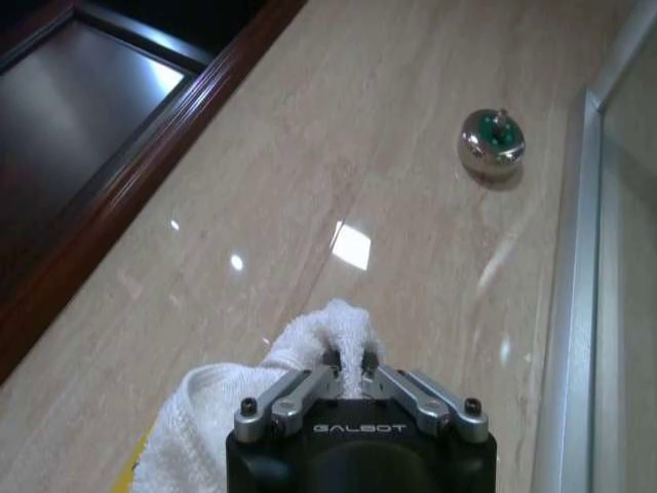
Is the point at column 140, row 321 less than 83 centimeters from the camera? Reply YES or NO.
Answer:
YES
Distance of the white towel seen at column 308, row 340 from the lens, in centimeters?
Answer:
20.9 centimeters
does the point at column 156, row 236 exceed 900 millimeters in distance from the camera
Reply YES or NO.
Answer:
NO
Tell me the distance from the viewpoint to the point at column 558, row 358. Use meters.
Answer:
0.336 meters
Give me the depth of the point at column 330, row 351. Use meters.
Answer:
0.205 meters
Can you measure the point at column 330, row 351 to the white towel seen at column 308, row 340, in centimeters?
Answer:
1.5 centimeters
